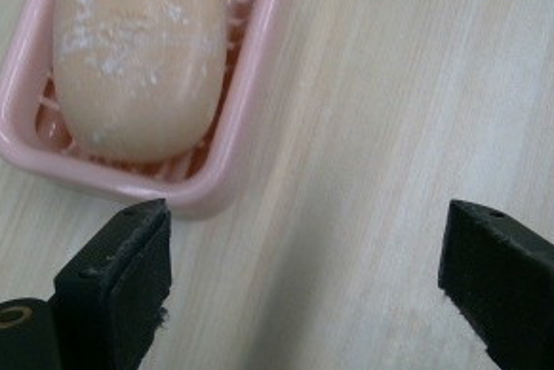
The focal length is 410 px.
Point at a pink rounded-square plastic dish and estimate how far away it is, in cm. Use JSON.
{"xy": [198, 180], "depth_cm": 13.4}
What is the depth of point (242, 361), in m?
0.158
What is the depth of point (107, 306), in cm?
6.6
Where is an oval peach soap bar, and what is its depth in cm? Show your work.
Position in the image: (139, 35)
Opposite edges: (54, 66), (223, 66)
Apparent span = 223 - 54 = 169 px
Actual span ~ 5.3 cm
Distance = focal length * actual span / apparent span = 410 * 5.3 / 169 = 12.9 cm
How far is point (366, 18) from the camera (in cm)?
17.4
